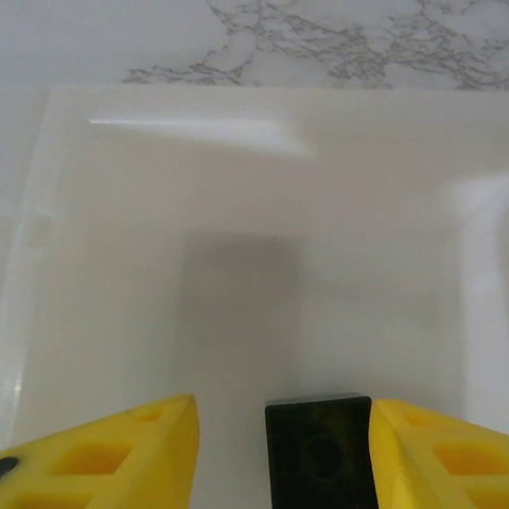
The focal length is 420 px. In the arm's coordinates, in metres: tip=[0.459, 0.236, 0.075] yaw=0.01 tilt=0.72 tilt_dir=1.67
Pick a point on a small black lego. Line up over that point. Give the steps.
Small black lego: pixel (320, 457)
Where the gripper would land: (293, 409)
Error right in the picture ≈ 0.007 m
Error up in the picture ≈ -0.013 m
Picture right, in the arm's axes = (cos(yaw), sin(yaw)) = (cos(0.01), sin(0.01)) = (1.000, 0.010)
Picture up, in the arm's axes = (-sin(yaw), cos(yaw)) = (-0.010, 1.000)
Move = error right × picture right + error up × picture up = 0.007 × (1.000, 0.010) + (-0.013) × (-0.010, 1.000) = (0.007, -0.013) m
Goal = tip + move = (0.459, 0.236) + (0.007, -0.013) = (0.466, 0.223) m
Distance to move = √(0.007² + (-0.013)²) = 0.015 m
Lined up before moving (within 0.02 m)? 0.015 < 0.02, so yes
